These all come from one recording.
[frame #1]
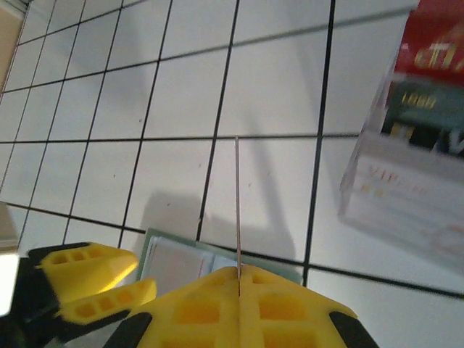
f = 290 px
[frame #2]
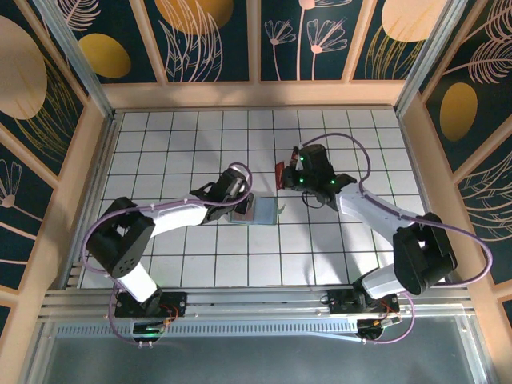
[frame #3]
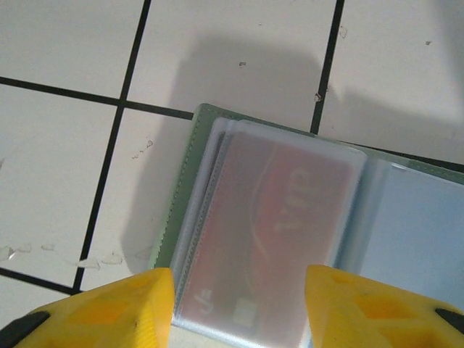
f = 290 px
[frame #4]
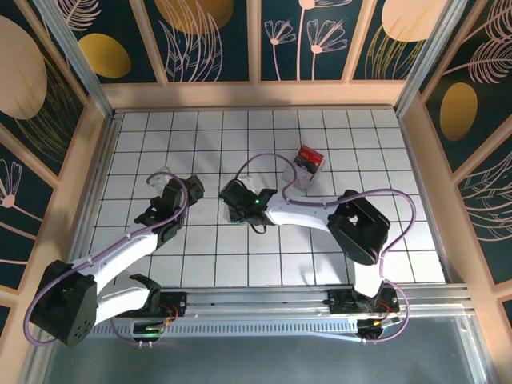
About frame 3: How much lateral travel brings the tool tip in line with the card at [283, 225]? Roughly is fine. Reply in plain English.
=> 2 cm to the right, approximately.
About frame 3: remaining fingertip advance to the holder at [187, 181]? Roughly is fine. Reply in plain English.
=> 6 cm along the approach axis.
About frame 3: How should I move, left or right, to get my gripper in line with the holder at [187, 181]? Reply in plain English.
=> I'm going with left.
